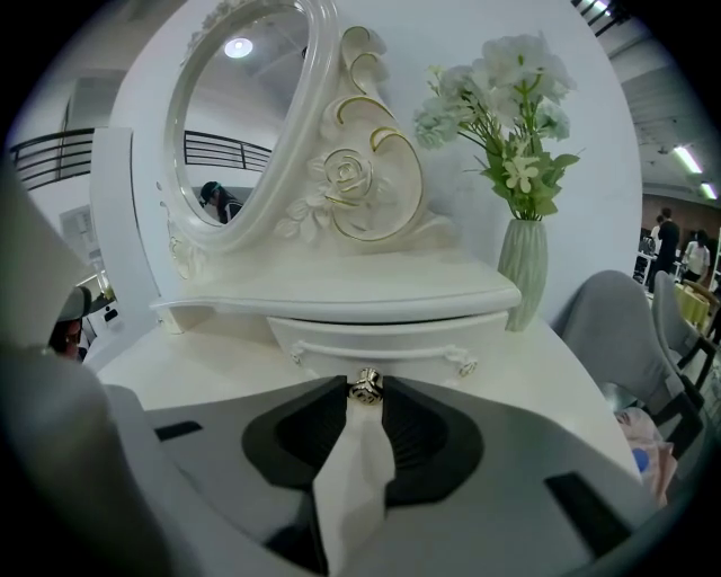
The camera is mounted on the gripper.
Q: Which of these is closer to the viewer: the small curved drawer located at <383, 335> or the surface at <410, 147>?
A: the small curved drawer located at <383, 335>
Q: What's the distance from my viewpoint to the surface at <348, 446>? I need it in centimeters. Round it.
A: Approximately 10 centimeters.
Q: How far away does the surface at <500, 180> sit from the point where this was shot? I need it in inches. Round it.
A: Somewhere near 4 inches.
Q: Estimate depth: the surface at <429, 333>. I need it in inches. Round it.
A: Estimated at 4 inches.
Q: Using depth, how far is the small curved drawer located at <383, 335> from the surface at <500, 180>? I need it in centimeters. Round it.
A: Approximately 17 centimeters.
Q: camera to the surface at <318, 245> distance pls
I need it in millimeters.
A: I'd estimate 231 millimeters.
